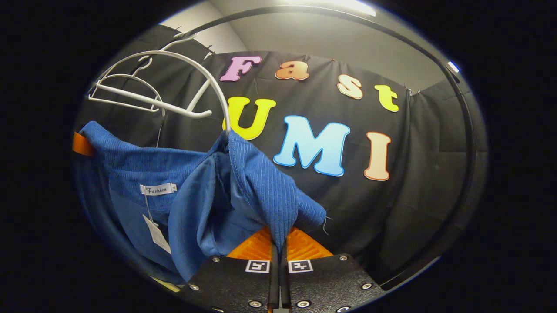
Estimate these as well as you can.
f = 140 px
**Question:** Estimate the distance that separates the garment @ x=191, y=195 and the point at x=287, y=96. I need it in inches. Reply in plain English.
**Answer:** Roughly 30.5 in in a straight line.

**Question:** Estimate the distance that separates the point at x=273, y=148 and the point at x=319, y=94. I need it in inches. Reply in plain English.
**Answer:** Roughly 18.1 in in a straight line.

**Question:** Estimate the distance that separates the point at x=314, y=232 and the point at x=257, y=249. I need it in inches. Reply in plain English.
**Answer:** Roughly 26.3 in in a straight line.

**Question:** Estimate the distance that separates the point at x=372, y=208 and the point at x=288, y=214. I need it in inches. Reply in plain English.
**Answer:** Roughly 30.0 in in a straight line.

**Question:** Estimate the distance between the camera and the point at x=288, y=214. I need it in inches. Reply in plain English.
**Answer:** I'd estimate 4.2 in.

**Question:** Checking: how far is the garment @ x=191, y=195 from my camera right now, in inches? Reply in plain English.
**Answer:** Somewhere near 5.7 in.

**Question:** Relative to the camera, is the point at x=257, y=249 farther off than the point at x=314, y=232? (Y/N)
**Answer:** N

